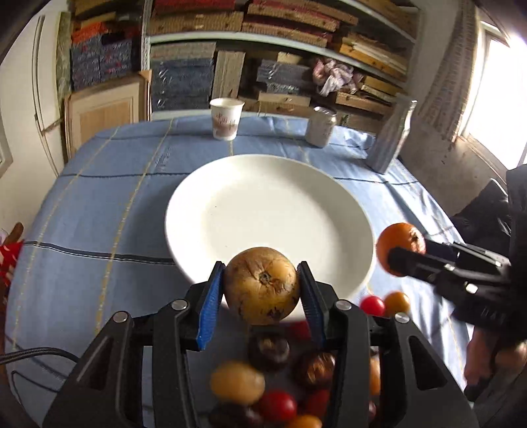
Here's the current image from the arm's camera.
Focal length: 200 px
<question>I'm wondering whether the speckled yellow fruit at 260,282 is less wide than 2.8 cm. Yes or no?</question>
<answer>No</answer>
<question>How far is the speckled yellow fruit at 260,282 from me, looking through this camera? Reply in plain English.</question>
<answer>Around 9.8 cm.</answer>
